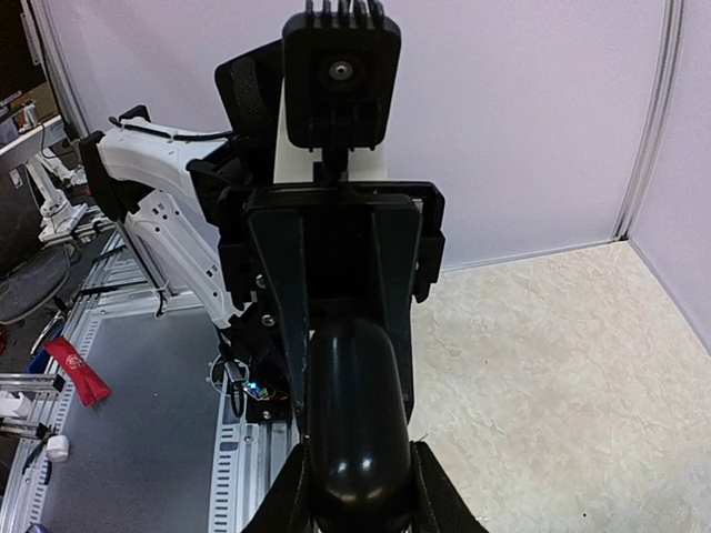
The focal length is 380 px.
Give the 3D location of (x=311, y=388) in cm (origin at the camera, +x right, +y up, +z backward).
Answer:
(-1.1, -3.0, -9.0)

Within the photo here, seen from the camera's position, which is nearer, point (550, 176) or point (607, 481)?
point (607, 481)

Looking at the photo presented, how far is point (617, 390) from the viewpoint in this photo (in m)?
0.461

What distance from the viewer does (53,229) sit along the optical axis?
94.4cm

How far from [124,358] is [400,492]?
28.54 inches

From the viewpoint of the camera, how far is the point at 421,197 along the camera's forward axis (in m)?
0.172

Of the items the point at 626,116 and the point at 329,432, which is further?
the point at 626,116

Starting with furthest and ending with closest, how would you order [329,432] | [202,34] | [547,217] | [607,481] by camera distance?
[547,217], [202,34], [607,481], [329,432]

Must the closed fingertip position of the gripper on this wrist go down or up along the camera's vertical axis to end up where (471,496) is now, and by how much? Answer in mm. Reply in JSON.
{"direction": "down", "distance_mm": 236}

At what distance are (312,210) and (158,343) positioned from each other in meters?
0.629

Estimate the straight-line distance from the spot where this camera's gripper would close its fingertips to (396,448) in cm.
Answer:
2.3

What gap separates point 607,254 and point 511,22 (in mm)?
496

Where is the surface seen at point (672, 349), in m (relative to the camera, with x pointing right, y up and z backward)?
(0.543, -0.145, -0.484)

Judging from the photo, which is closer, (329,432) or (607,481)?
(329,432)

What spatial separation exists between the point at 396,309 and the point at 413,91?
1.578 ft

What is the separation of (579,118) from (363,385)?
0.674 metres

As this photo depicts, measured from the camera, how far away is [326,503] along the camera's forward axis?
68 mm

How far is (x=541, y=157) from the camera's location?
1.985 ft

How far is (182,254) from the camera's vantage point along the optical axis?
0.435 m

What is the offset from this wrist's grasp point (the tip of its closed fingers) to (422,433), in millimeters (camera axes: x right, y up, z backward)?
(87, -175, -381)

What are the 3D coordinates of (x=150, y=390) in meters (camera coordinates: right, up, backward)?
(-0.355, -0.215, -0.561)

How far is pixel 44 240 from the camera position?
3.160 ft

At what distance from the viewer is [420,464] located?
3.14 inches

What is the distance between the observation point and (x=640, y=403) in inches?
17.13

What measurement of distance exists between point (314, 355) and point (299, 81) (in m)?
0.085

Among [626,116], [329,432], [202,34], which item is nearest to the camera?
[329,432]

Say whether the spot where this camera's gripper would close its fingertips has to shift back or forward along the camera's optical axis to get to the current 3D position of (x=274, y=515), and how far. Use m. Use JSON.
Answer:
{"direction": "back", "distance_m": 0.033}
